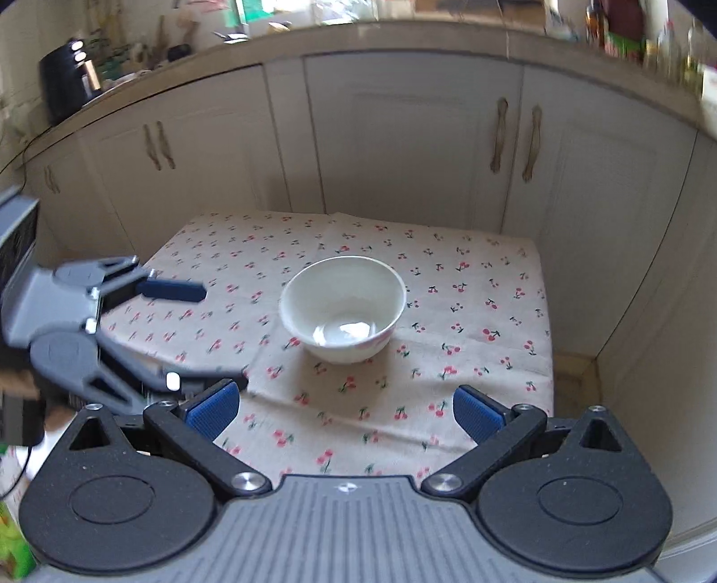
What distance separates pixel (604, 320) from the camera?
Answer: 66.0 centimetres.
So is pixel (347, 24) further from the camera than 67 centimetres, would you say?
Answer: No.
Along the viewing direction, how far away is pixel (559, 144)?
Answer: 44.3 centimetres.
